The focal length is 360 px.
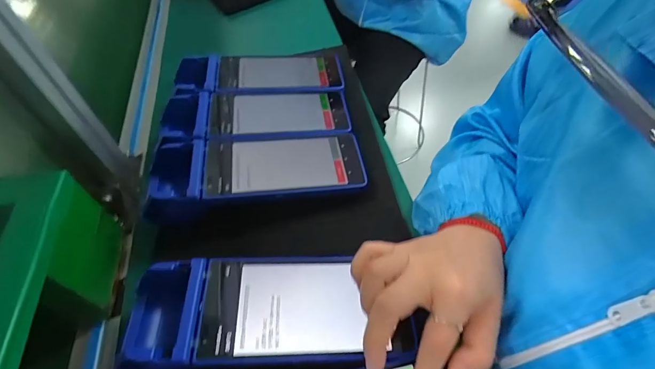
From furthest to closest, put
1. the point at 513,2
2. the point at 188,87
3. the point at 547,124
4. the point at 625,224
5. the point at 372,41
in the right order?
the point at 513,2 > the point at 372,41 > the point at 188,87 > the point at 547,124 > the point at 625,224

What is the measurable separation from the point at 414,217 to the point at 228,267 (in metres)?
0.17

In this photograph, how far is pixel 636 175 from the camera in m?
0.21

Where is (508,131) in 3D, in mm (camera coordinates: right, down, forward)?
(184, -54, 368)

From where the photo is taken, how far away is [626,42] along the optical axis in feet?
0.72

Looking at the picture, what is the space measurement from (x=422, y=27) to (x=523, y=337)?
0.79m

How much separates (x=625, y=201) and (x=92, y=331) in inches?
16.40

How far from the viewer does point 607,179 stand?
21.2 centimetres

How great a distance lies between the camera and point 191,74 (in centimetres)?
48.3

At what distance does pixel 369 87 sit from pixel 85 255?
72.2 centimetres

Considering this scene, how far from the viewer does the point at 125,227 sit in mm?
393

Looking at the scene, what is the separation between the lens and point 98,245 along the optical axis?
1.089 feet

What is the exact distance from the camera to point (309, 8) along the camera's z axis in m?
0.69

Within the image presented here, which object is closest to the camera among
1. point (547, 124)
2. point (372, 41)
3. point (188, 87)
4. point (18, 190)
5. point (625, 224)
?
point (625, 224)

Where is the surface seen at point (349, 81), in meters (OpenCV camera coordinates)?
(0.030, -0.138, 0.483)

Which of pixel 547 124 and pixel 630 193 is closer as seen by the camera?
pixel 630 193

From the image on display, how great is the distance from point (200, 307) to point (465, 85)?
2172 mm

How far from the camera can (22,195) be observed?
11.56 inches

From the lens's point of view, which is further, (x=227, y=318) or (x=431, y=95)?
(x=431, y=95)

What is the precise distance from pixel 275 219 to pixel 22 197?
212 mm

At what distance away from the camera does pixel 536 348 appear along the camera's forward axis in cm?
24.5

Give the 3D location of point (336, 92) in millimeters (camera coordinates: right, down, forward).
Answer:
(12, -114, 450)
